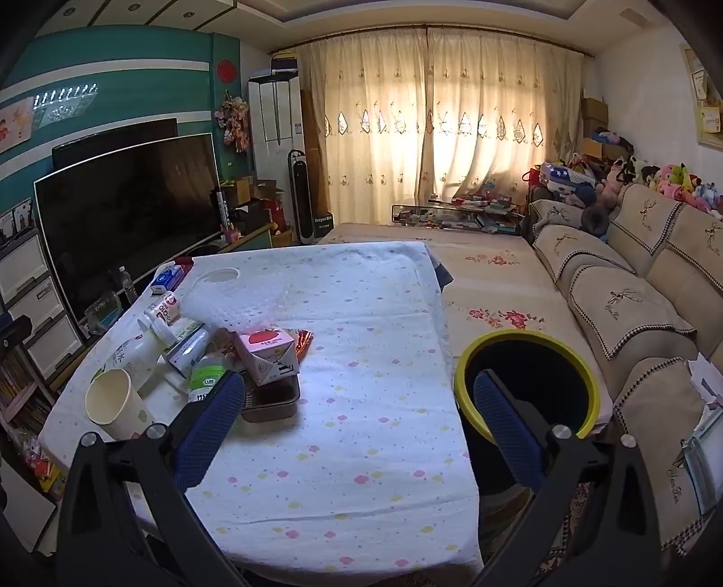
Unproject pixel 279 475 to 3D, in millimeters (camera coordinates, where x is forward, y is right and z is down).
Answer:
(203, -70, 160)

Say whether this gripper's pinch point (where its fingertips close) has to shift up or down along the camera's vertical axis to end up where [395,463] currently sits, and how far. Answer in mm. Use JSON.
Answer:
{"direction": "down", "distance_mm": 111}

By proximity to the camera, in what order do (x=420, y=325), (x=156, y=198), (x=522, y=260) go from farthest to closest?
(x=522, y=260), (x=156, y=198), (x=420, y=325)

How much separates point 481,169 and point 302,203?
1795 millimetres

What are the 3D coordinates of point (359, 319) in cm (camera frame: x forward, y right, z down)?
(40.1, 0.1, 3.4)

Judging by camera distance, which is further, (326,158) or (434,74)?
(326,158)

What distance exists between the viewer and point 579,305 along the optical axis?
1042 mm

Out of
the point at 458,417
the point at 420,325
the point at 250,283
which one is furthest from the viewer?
the point at 420,325

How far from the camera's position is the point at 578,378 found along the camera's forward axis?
32.2cm

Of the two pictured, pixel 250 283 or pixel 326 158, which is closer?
pixel 250 283

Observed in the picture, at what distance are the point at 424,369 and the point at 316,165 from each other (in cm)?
281.5

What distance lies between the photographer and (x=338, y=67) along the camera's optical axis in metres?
2.162

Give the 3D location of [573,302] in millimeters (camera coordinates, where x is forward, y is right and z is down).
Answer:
(1096, 1084, 33)

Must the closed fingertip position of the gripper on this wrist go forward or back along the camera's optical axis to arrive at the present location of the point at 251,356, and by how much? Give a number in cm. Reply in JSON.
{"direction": "forward", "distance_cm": 11.4}

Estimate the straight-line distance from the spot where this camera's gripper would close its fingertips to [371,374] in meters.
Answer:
0.189

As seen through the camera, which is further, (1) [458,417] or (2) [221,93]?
(2) [221,93]

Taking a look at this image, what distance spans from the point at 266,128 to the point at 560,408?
284.6 centimetres

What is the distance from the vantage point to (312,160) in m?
2.610

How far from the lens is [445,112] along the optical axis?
86.58 inches

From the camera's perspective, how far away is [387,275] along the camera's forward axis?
510 millimetres

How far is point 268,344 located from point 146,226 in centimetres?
177.7

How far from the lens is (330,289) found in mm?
479

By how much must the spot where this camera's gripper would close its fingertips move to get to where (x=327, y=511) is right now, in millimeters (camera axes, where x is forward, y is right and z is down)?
(45, -26, 138)

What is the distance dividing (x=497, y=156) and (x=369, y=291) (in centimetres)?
263.1

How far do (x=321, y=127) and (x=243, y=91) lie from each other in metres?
0.946

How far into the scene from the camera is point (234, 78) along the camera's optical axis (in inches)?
74.53

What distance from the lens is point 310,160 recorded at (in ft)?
8.470
